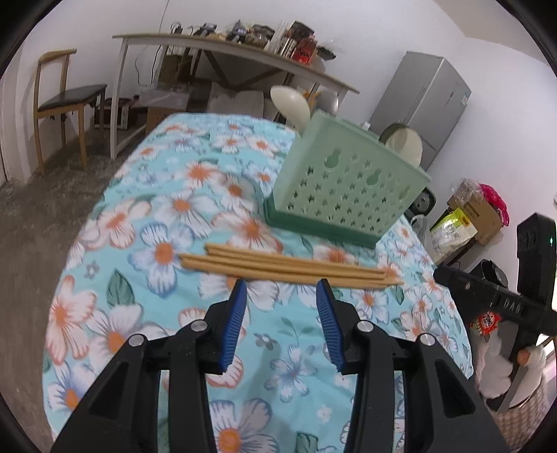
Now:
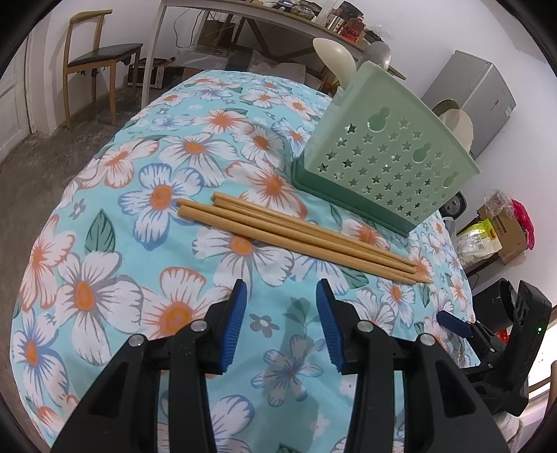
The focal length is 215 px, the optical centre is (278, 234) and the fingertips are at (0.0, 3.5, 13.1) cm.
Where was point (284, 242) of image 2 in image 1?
[269, 275]
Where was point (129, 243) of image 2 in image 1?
[146, 295]
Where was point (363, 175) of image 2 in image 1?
[326, 206]
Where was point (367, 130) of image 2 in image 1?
[324, 169]
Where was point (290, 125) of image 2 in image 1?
[257, 167]
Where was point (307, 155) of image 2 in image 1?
[275, 197]
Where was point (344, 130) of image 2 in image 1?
[305, 172]
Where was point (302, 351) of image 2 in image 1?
[298, 357]
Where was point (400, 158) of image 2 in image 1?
[355, 185]
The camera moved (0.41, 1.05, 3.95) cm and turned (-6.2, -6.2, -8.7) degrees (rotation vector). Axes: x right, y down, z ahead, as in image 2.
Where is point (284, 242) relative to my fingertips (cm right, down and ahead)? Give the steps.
Match in image 1: (269, 275)
Lens distortion: small
Without the rotation = (269, 275) rotated by (6.2, 6.2, 8.7) degrees = (288, 251)
Disparity in y = 251 - 242 = 9 px, too small to triangulate
Depth: about 15.4 cm
Right of the camera = (x - centre x) * depth / focal length = (284 - 278) * 15.4 / 215 = 0.4 cm
Down from the camera = (y - centre y) * depth / focal length = (242 - 234) * 15.4 / 215 = 0.6 cm
Offset = (right, down, depth) - fingertips = (0.4, 0.6, 15.4) - (0.0, 3.5, 13.1) = (0.4, -2.9, 2.3) cm
Between the fingers? no
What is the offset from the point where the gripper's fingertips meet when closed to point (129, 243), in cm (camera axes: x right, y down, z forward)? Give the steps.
Match in image 1: (146, 295)
Lens distortion: large, but it has little effect on this depth
Without the rotation = (146, 295) rotated by (6.2, 6.2, 8.7) degrees = (173, 251)
Disparity in x = 173 - 129 = 44 px
Pixels from centre = 173 - 278 = -105 px
Depth = (focal length * move right - pixels from centre * move ahead) / disparity = (215 * 0.41 - (-105) * 3.95) / 44 = (88.15 - (-414.75)) / 44 = 502.9 / 44 = 11.4 cm
Right of the camera: about -9.6 cm
Down from the camera: about 0.6 cm
Offset = (right, down, depth) - fingertips = (-9.6, 0.6, 11.4) - (0.0, 3.5, 13.1) = (-9.6, -2.9, -1.7) cm
Between the fingers? no
